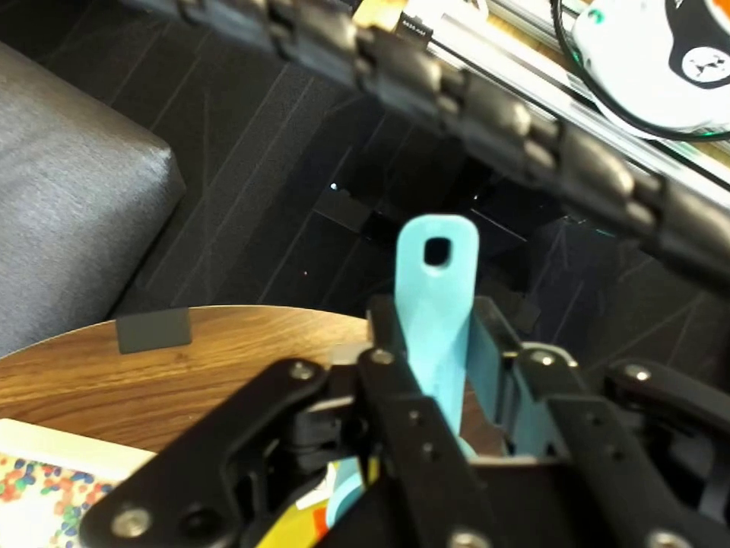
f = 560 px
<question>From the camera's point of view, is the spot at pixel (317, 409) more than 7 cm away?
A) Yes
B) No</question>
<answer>A)</answer>
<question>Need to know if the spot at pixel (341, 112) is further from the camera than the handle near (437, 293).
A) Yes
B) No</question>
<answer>A)</answer>
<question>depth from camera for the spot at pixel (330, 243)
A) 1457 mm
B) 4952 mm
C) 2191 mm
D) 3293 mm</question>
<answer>A)</answer>
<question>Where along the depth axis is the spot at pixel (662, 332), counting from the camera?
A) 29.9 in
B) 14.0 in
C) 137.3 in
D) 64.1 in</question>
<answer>D)</answer>
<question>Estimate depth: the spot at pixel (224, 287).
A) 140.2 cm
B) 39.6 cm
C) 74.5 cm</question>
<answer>A)</answer>
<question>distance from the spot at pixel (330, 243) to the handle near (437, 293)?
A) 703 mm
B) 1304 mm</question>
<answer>B)</answer>
